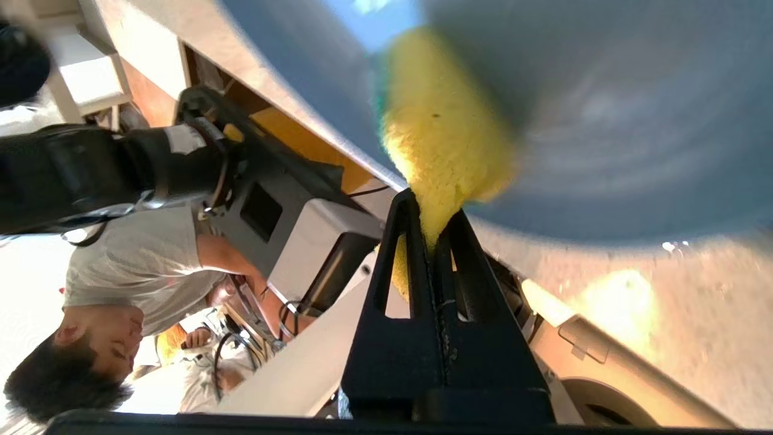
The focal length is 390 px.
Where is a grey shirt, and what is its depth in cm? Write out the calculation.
Position in the image: (137, 269)
Opposite edges: (80, 305), (196, 246)
Size in the image = sqrt((196 - 80)^2 + (305 - 246)^2) = 130 px
True size ≈ 30.4 cm
Depth = focal length * true size / size in the image = 390 * 30.4 / 130 = 91.2 cm
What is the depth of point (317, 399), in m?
0.244
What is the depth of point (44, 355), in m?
0.862
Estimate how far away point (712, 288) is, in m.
0.191
